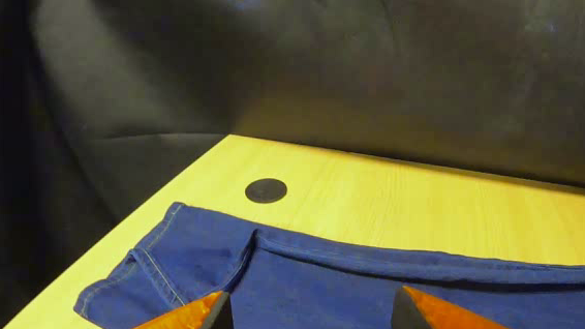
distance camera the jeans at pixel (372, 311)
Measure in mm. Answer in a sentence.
The depth of the jeans at pixel (372, 311) is 235 mm.
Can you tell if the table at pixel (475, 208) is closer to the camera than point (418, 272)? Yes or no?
No
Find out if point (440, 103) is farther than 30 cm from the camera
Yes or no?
Yes
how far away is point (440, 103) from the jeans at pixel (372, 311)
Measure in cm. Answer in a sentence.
Taking depth into account, the jeans at pixel (372, 311) and point (440, 103) are 28.6 cm apart.
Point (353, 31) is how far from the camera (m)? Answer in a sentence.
From the viewpoint of this photo, point (353, 31) is 0.361 m away.
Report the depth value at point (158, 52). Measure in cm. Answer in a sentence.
Seen from the camera, point (158, 52) lies at a depth of 48.8 cm.
